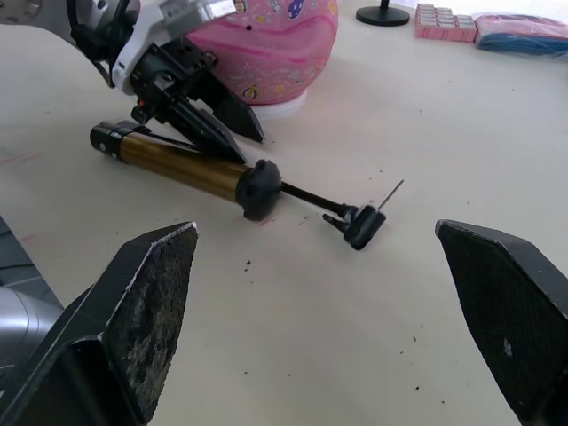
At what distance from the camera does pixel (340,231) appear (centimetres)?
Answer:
25.1 centimetres.
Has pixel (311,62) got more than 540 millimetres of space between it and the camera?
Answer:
No.
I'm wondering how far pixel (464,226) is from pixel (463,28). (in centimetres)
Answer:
60.9 centimetres.
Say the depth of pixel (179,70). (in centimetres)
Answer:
25.8 centimetres.
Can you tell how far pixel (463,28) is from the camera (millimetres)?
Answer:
560 millimetres.
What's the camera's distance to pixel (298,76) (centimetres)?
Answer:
33.7 centimetres.
